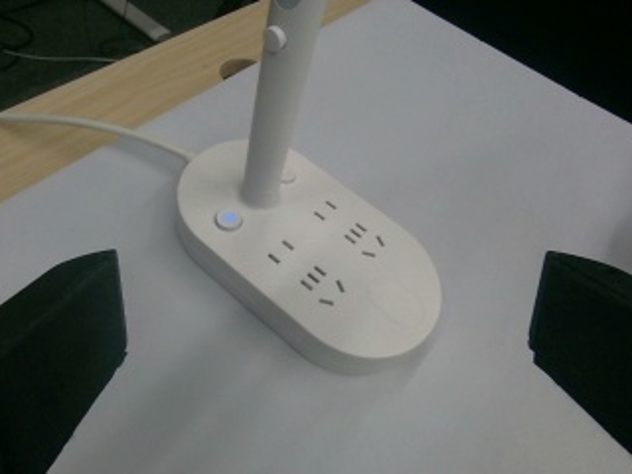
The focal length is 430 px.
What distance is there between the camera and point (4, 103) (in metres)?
1.169

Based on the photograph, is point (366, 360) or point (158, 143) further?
point (158, 143)

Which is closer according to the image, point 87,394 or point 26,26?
point 87,394

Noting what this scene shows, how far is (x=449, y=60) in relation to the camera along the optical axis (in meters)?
0.468

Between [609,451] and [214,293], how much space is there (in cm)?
25.0

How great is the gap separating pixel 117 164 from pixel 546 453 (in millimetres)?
323

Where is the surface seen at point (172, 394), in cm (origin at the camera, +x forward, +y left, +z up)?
(21.8, 7.5, -8.2)

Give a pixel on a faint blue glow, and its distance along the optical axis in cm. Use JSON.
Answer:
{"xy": [228, 218], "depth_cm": 24.8}

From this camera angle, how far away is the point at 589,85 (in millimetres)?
632

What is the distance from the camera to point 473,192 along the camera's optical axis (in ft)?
1.178

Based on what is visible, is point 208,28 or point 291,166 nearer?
point 291,166

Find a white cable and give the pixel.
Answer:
(56, 121)

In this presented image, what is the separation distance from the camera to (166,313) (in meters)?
0.241

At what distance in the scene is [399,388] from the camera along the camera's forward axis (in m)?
0.251

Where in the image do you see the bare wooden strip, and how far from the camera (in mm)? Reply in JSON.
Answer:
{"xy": [16, 149], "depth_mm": 304}

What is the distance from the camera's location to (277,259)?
244 mm

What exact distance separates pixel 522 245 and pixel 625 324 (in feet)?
0.960

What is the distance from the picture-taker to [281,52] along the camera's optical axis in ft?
0.579

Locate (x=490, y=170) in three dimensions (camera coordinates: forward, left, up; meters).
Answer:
(0.381, -0.150, 0.057)

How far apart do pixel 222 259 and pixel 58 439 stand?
0.566 feet
